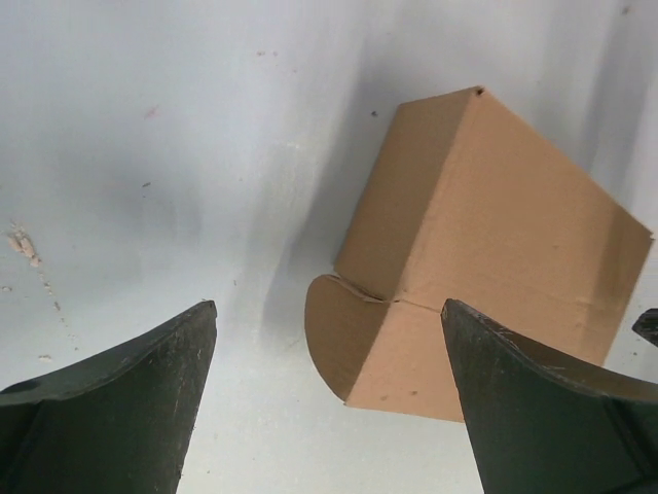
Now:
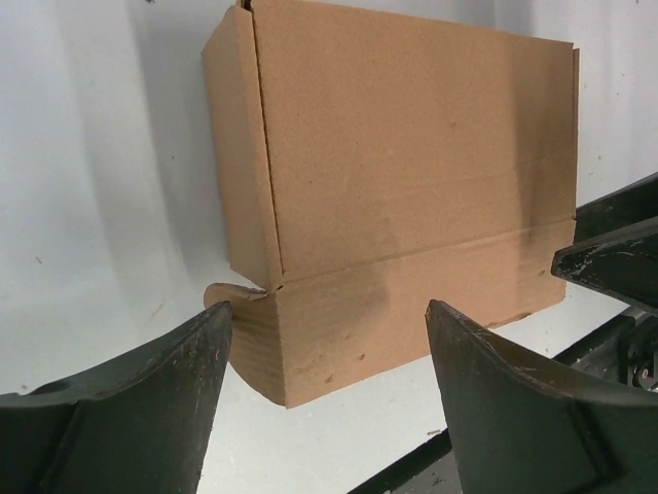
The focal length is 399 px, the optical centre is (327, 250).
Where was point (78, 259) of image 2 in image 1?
[268, 284]
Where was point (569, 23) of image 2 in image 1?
[649, 195]
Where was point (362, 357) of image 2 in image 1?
moved
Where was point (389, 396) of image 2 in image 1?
[426, 459]
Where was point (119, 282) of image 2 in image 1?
[286, 309]
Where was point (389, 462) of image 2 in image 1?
out of view
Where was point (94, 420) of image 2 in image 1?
on the gripper
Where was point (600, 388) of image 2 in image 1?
on the gripper
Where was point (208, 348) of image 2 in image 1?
on the gripper
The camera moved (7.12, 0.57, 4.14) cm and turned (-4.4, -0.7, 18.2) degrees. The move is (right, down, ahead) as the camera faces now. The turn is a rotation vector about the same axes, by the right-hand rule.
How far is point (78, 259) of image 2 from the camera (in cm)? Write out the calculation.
Same point in image 1: (268, 284)
Lens distortion: small
Corrected for the turn = (268, 284) rotated by (4.4, 0.7, -18.2) degrees = (282, 270)
Disparity in x = 282 − 78 = 204 px
Pixels from centre = 282 − 327 = -45 px
Depth = (focal length × move right − pixels from centre × move ahead) ÷ disparity = (399 × 7.12 − (-45) × 4.14) ÷ 204 = (2840.88 − (-186.3)) ÷ 204 = 3027.18 ÷ 204 = 14.8 cm
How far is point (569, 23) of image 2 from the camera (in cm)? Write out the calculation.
Same point in image 1: (649, 195)
Lens distortion: too large to triangulate
Estimated depth ≈ 27.3 cm
